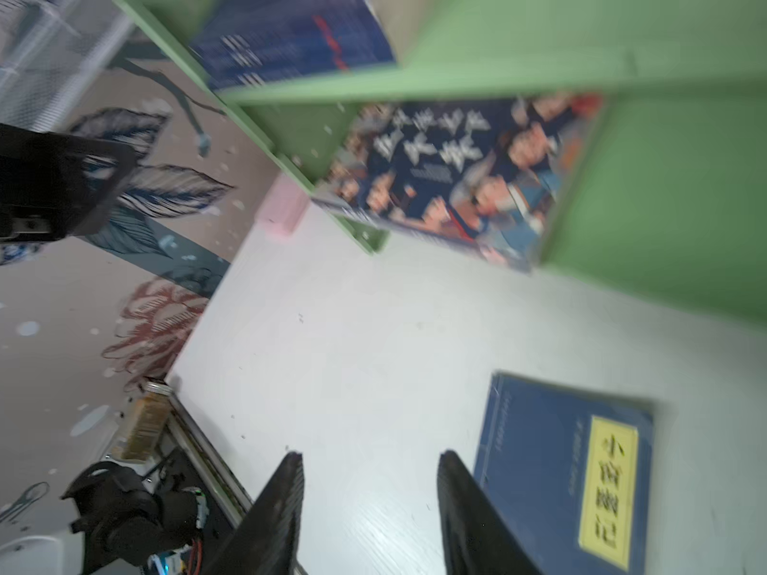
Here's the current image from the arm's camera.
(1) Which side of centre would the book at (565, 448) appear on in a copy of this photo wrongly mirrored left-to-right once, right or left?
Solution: Left
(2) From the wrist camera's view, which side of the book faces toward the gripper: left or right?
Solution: Left
